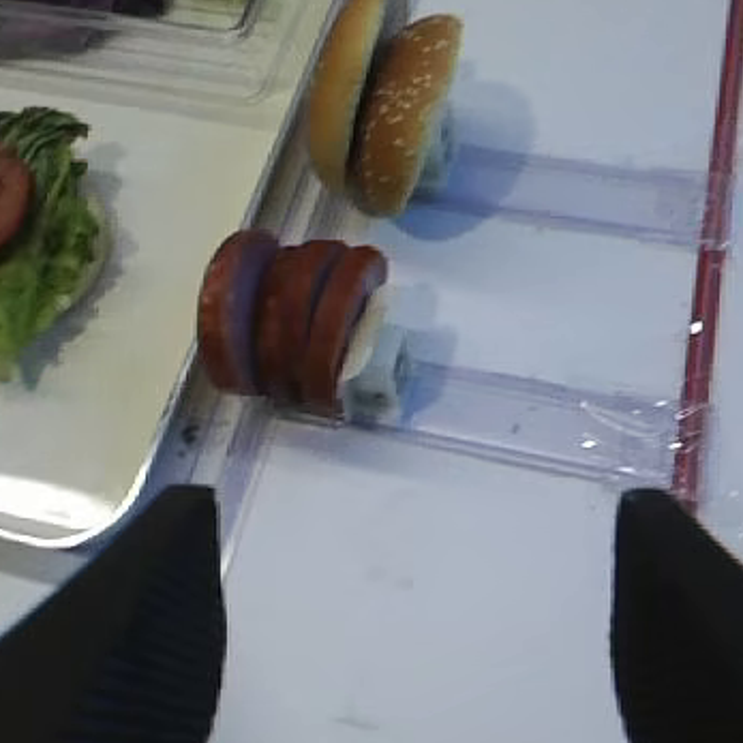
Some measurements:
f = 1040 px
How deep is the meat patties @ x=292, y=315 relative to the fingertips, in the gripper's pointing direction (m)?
0.24 meters.
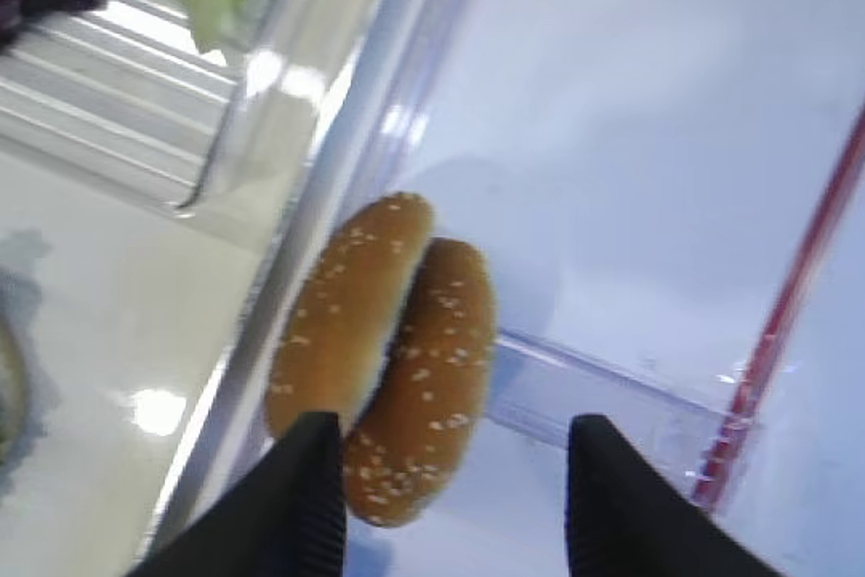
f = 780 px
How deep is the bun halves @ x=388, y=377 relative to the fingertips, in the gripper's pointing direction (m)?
0.10 meters.
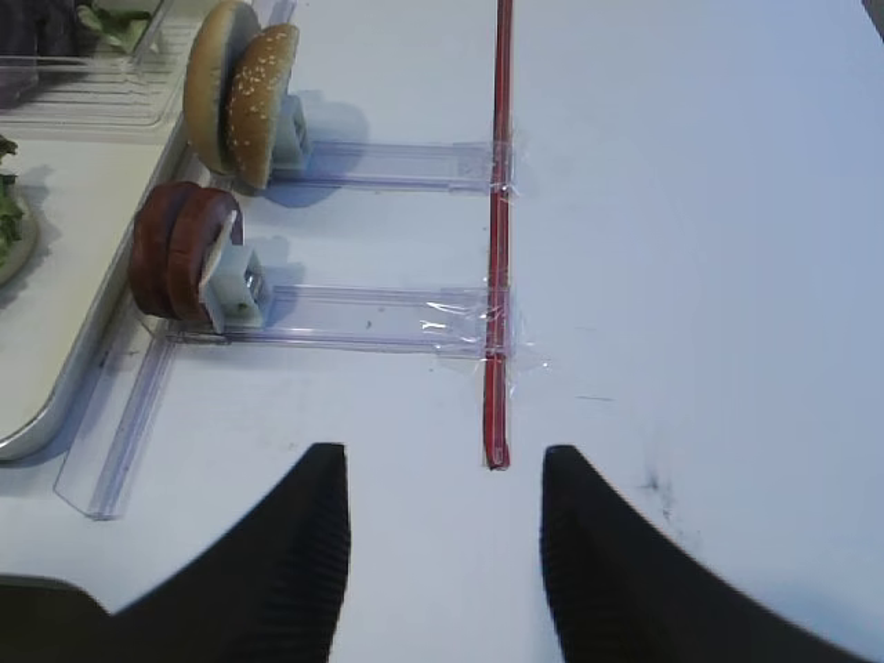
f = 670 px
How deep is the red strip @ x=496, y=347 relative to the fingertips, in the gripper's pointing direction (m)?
0.21 meters.
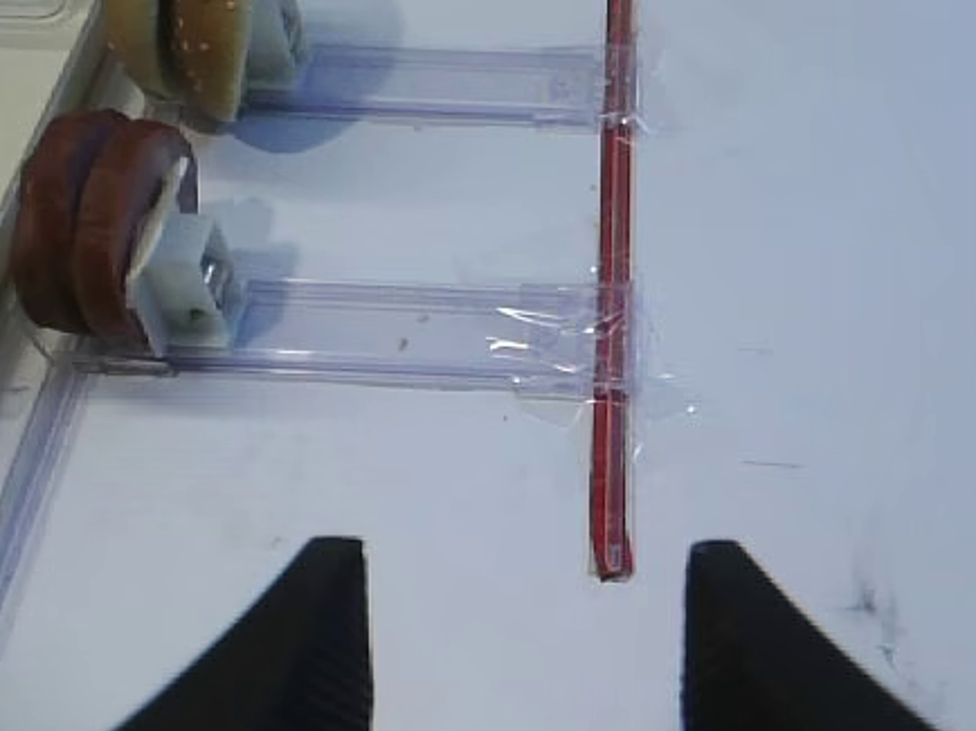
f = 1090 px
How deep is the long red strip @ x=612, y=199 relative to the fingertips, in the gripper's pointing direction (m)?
0.27 meters.
